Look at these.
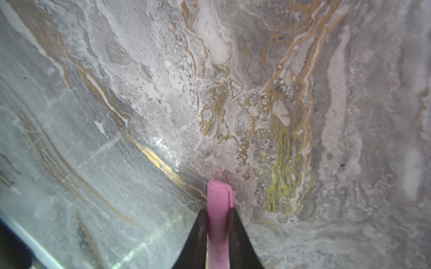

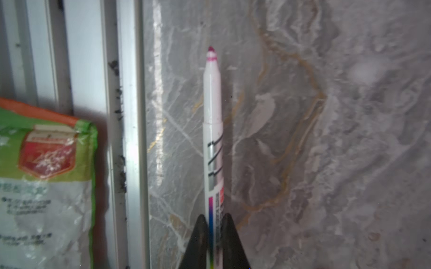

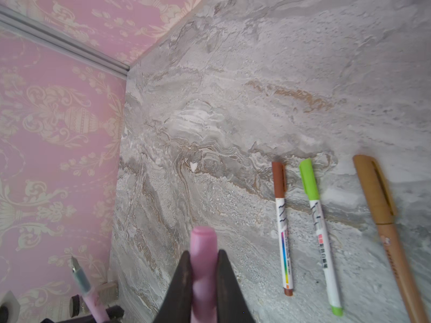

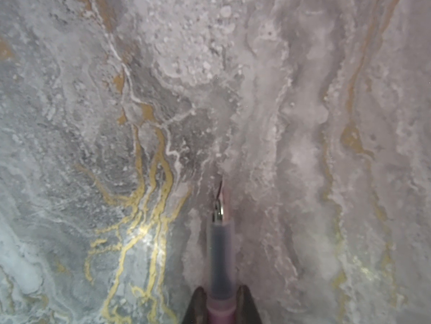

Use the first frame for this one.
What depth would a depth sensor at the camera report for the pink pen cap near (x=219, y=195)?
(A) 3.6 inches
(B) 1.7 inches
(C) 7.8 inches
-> (A)
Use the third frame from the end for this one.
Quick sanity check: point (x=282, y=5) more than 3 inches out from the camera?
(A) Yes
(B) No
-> (A)
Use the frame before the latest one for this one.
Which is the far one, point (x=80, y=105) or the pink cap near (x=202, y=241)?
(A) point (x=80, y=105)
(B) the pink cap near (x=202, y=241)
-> (A)
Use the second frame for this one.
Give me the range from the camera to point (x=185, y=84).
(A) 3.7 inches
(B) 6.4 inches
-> (A)
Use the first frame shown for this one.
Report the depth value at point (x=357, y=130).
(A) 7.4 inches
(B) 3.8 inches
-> (B)
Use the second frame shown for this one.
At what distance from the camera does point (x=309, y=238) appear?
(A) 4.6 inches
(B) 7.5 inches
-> (A)
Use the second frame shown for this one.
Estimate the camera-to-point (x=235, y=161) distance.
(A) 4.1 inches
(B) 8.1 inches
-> (A)
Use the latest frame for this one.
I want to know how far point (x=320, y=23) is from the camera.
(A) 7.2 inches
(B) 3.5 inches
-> (B)
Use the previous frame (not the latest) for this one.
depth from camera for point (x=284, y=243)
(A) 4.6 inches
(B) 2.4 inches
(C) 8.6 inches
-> (C)
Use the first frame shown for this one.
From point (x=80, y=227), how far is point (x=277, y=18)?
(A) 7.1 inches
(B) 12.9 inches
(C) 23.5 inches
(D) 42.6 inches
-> (A)
